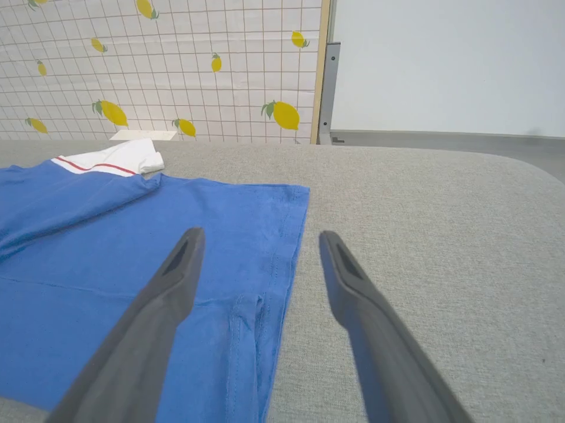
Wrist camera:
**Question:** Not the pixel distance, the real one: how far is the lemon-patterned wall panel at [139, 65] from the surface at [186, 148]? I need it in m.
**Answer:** 0.544 m

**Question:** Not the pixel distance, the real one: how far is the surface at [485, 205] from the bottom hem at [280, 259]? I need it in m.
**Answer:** 0.237 m

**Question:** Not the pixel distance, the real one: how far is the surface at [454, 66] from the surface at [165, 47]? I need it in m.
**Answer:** 0.782 m

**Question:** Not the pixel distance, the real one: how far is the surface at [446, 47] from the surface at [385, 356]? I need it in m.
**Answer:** 0.965 m

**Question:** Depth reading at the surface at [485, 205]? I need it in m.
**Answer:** 0.331 m

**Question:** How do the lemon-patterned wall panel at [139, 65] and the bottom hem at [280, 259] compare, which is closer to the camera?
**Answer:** The bottom hem

